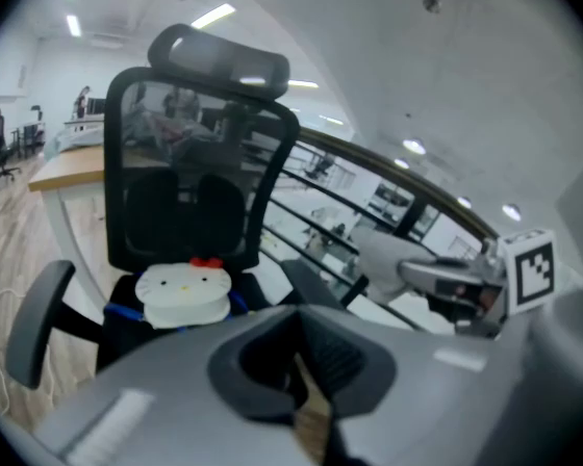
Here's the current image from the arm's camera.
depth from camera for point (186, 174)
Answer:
That's 32.6cm.
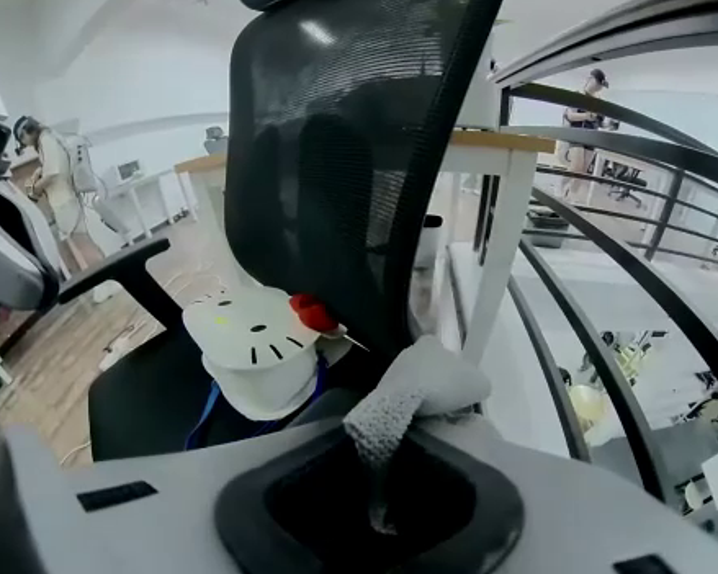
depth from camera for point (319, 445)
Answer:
That's 7.3cm.
